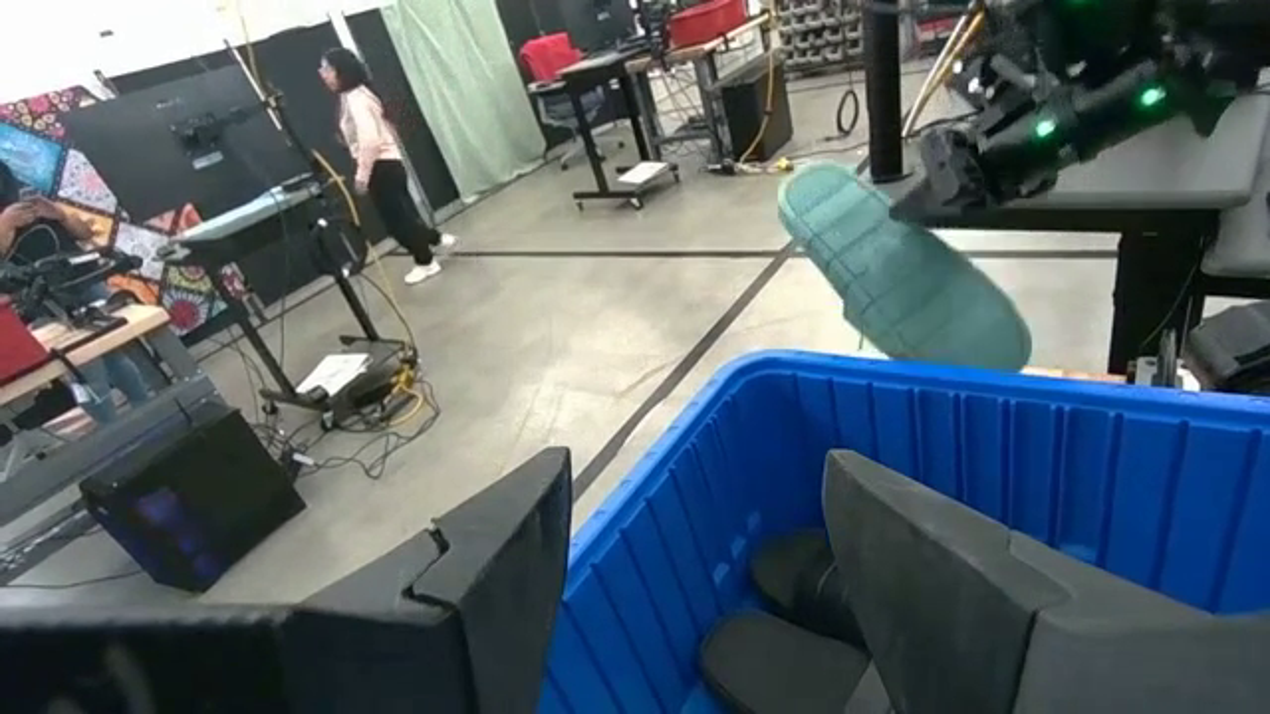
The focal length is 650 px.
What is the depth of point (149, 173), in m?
2.503
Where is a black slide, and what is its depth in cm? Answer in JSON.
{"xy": [796, 574], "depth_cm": 55.3}
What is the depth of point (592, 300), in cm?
331.2
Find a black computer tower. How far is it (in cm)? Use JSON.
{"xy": [191, 496], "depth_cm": 218.7}
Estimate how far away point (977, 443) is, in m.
0.485
